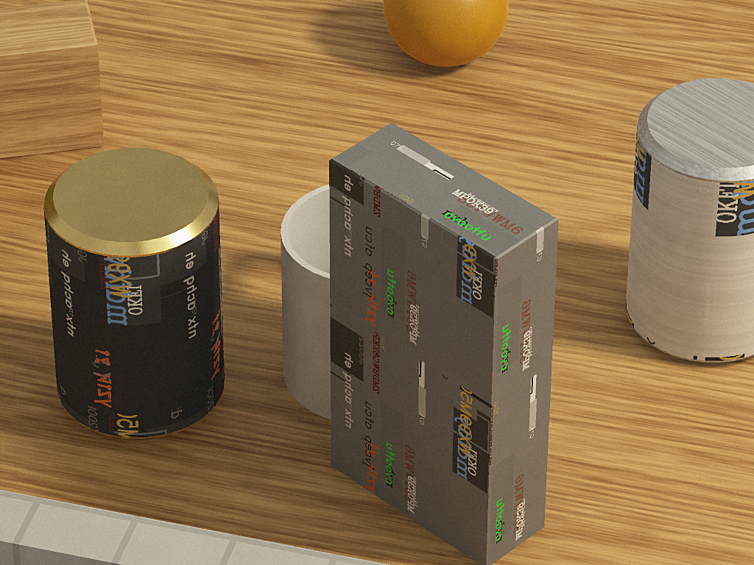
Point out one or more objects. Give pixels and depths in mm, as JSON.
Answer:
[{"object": "can", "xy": [135, 292], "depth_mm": 1449}]

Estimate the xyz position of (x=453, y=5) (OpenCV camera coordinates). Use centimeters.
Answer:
(3.7, -13.5, 168.6)

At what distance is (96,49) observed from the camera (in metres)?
1.64

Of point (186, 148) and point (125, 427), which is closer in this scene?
point (125, 427)

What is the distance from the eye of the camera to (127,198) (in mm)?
1461

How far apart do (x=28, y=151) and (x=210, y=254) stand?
0.750 ft

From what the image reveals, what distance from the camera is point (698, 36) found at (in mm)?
1747

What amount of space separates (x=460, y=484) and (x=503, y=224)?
0.425 ft

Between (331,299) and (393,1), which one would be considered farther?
(393,1)

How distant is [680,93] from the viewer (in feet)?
4.99

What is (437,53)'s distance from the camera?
1.70 meters

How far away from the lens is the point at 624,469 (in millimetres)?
1493

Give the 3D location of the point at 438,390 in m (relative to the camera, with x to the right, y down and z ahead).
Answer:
(0.025, 0.044, 1.408)

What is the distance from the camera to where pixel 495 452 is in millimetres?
1405

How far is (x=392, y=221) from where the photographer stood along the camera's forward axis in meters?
1.38

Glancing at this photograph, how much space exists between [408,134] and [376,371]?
10.3 cm

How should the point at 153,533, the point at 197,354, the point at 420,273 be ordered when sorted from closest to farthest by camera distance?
the point at 153,533, the point at 420,273, the point at 197,354

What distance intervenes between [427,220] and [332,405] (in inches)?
5.52
